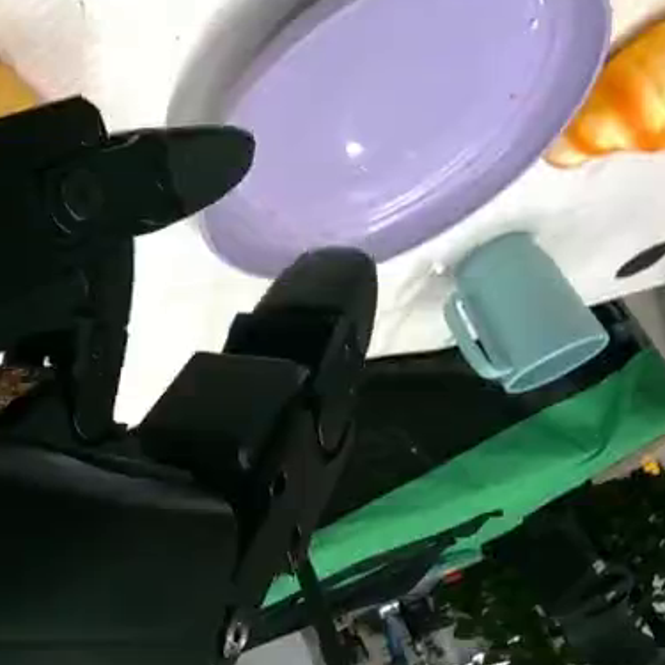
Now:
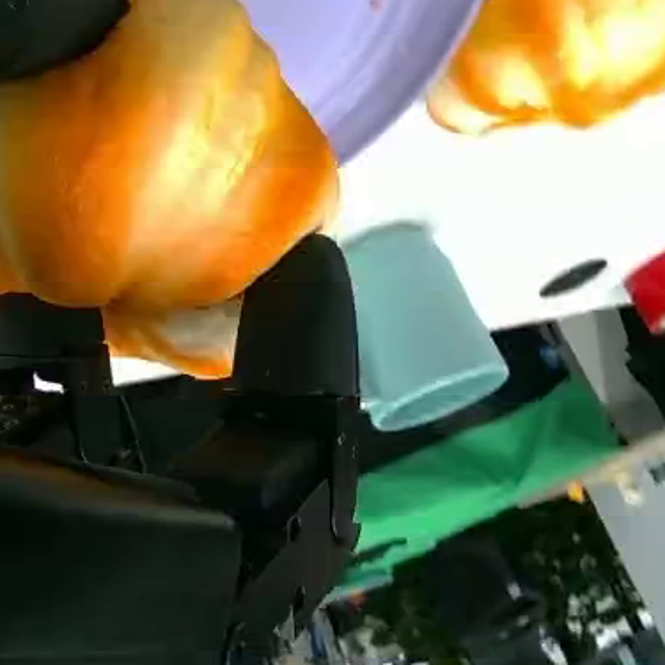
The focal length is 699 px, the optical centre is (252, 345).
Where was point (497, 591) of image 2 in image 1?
[582, 567]
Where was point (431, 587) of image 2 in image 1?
[517, 568]
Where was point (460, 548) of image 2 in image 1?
[542, 528]
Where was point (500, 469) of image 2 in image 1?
[585, 437]
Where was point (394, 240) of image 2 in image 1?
[507, 243]
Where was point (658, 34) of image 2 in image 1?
out of view
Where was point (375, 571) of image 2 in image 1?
[466, 551]
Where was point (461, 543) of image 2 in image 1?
[544, 521]
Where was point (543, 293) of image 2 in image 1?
[619, 274]
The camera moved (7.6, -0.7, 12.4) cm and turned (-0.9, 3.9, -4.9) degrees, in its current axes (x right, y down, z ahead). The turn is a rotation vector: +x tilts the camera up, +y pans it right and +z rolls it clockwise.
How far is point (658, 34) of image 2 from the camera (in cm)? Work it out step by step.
Match in image 1: out of view, so can't triangulate
Estimated depth ~ 22.4 cm
